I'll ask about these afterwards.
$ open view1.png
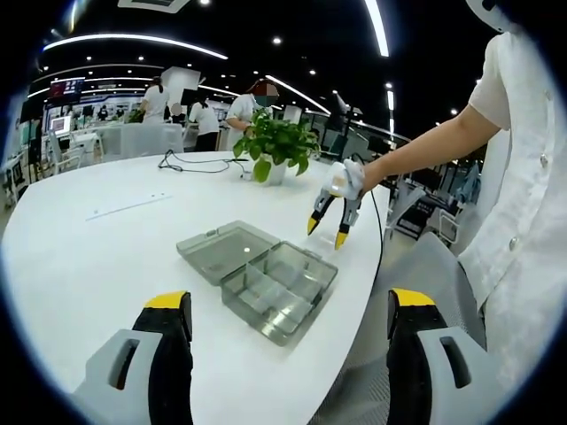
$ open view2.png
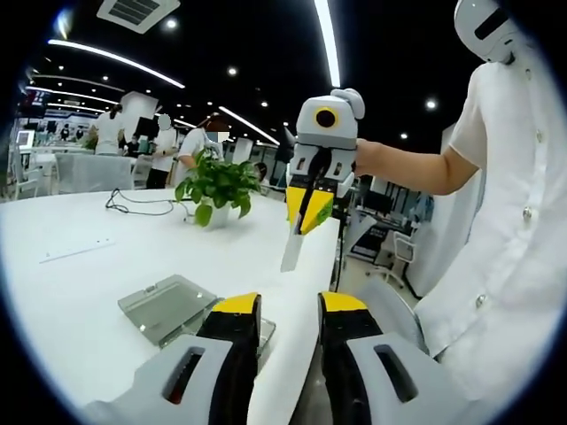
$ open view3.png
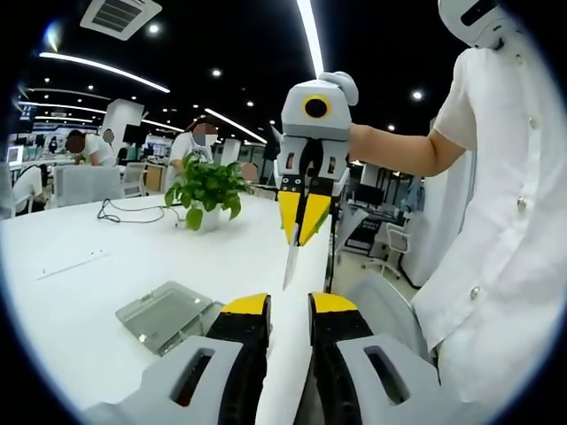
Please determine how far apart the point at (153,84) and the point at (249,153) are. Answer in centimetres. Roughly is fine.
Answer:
338 cm.
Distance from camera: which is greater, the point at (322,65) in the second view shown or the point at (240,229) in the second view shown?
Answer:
The point at (322,65) in the second view shown.
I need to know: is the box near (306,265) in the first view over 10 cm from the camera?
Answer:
Yes.
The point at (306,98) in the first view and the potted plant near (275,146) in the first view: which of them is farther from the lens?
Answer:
The point at (306,98) in the first view.
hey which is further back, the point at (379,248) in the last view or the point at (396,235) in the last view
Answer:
The point at (379,248) in the last view.
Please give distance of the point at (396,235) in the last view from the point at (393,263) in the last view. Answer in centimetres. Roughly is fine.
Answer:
70 cm.
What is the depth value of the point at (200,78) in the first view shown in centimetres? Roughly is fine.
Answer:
417 cm.
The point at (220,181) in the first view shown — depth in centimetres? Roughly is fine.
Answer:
69 cm.
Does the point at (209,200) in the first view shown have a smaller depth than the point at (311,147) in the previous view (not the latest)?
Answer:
No.
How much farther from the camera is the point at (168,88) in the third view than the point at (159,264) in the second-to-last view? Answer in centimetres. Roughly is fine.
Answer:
253 cm.
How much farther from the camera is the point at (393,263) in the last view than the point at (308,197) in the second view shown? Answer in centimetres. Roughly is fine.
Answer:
240 cm.
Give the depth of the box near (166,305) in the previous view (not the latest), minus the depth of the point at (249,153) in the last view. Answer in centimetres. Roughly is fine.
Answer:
-496 cm.
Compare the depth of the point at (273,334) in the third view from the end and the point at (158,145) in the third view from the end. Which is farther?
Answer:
The point at (158,145) in the third view from the end.
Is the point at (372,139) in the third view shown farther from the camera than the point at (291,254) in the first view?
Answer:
No.
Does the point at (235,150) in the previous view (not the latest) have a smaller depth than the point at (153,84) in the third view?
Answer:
No.
